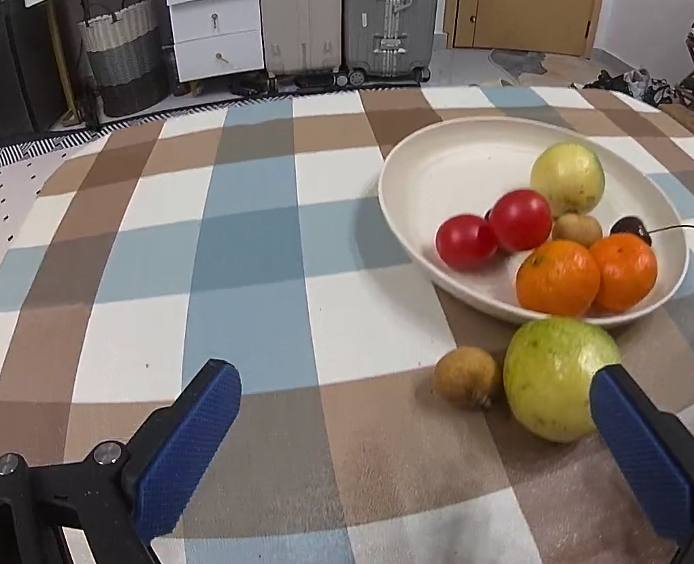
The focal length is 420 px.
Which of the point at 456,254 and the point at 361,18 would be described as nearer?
the point at 456,254

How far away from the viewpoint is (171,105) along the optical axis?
179.5 centimetres

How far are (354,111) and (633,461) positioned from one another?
42.6 centimetres

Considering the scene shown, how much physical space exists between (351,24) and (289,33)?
0.284 meters

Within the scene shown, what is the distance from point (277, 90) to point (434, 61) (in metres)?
0.901

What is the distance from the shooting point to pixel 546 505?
161 mm

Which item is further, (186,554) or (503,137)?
(503,137)

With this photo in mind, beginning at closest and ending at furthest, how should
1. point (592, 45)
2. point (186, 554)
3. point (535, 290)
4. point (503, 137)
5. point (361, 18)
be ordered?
point (186, 554) < point (535, 290) < point (503, 137) < point (361, 18) < point (592, 45)

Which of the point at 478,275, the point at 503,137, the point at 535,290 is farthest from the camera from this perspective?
the point at 503,137

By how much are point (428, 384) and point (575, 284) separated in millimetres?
95

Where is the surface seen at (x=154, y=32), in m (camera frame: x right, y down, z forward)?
(-0.991, -1.157, 1.620)

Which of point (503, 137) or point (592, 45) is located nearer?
point (503, 137)

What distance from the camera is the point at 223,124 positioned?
1.395ft

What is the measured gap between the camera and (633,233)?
241 millimetres

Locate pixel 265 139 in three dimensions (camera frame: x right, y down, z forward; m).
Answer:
(-0.084, -0.138, 0.394)

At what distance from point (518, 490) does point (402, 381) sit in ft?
0.274

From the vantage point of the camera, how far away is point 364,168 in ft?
1.158

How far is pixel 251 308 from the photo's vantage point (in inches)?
10.01

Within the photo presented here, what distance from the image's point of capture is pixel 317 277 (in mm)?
269

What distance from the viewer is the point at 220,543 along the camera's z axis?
0.525 ft

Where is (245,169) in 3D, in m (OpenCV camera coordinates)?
(-0.092, -0.098, 0.359)

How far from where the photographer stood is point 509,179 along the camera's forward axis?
0.327m

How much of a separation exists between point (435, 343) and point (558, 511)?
0.116 m
